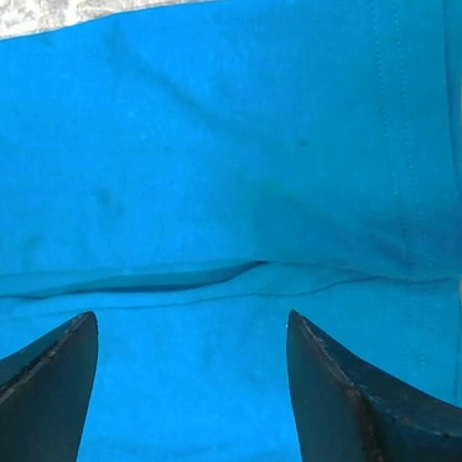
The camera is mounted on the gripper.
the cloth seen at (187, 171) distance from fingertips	77 mm
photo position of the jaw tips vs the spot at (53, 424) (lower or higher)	higher
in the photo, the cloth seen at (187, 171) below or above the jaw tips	above
